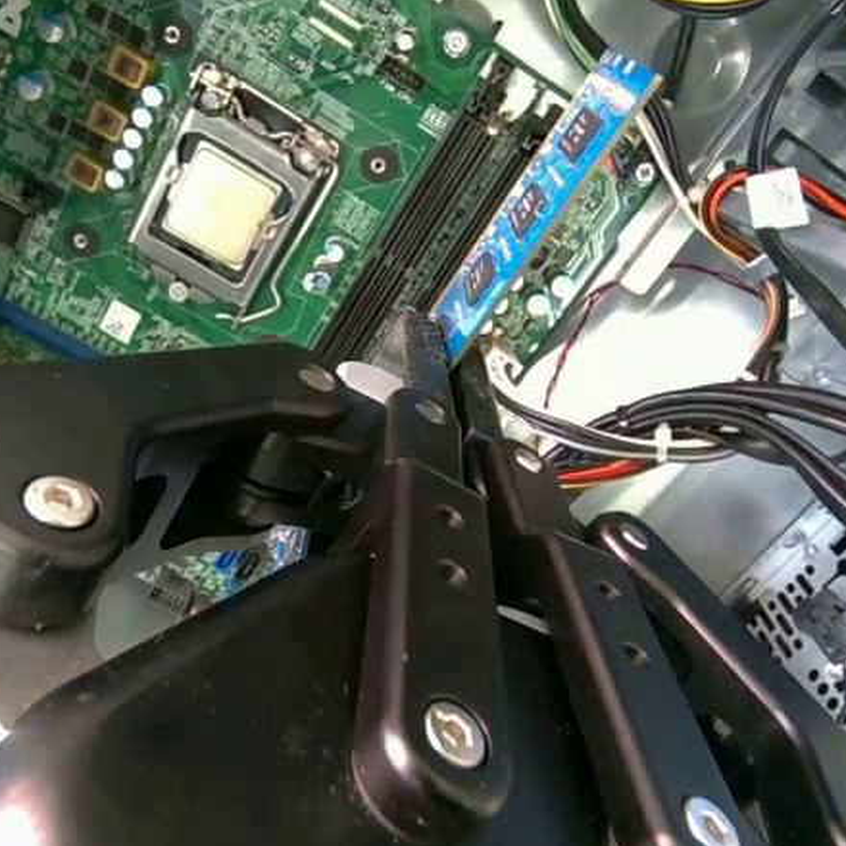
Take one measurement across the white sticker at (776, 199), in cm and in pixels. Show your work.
True size: about 1.3 cm
Endpoints: (771, 171), (782, 227)
Apparent size = sqrt((782 - 771)^2 + (227 - 171)^2) = 57 px
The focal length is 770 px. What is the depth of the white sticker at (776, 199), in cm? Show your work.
Depth = focal length * true size / apparent size = 770 * 1.3 / 57 = 17.6 cm
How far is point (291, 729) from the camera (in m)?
0.067
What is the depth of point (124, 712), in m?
0.061
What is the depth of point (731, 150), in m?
0.245
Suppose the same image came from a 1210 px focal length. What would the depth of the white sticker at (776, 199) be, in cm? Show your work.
Depth = focal length * true size / apparent size = 1210 * 1.3 / 57 = 27.6 cm
